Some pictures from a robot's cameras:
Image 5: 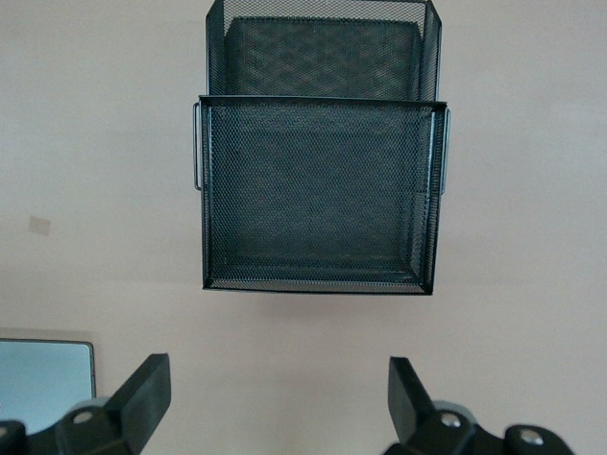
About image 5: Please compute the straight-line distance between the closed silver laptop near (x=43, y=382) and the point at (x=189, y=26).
0.578 m.
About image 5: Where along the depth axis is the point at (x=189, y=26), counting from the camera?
0.502 m.
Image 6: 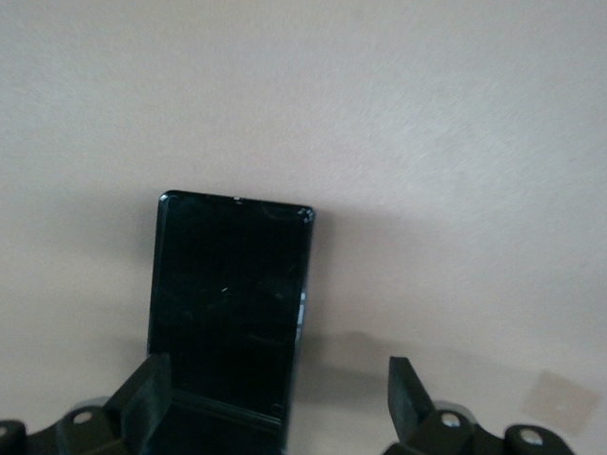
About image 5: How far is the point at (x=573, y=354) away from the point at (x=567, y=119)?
0.356 m.
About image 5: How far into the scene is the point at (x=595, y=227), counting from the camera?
0.537 m.
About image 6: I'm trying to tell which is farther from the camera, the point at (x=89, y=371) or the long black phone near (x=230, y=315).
The point at (x=89, y=371).
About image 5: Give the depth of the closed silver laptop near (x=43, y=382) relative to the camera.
0.578 m.
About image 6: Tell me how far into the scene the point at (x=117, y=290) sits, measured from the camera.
0.187 m.
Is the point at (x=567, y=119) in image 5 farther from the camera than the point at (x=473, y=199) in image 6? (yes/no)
Yes.
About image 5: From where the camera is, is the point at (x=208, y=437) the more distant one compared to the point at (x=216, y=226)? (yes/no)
Yes.
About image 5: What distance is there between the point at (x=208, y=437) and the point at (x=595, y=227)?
0.673 m.
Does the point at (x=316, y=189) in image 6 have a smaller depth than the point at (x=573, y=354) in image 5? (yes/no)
Yes.
